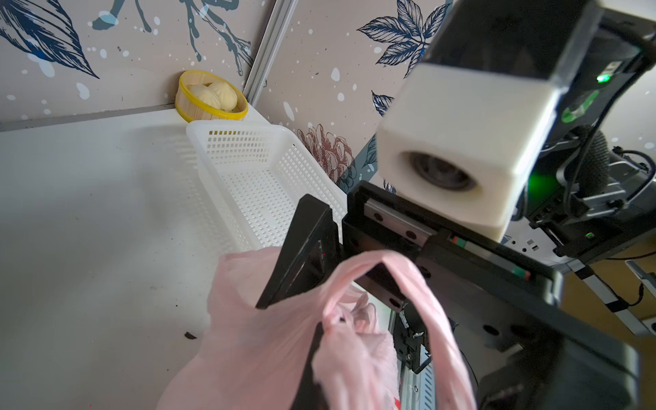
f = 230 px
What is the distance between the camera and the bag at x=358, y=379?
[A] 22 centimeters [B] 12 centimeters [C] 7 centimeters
C
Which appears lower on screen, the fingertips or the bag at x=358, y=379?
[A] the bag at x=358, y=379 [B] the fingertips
A
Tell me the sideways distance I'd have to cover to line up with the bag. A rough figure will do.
right by 1 centimeter
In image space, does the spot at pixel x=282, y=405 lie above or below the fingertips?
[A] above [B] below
B
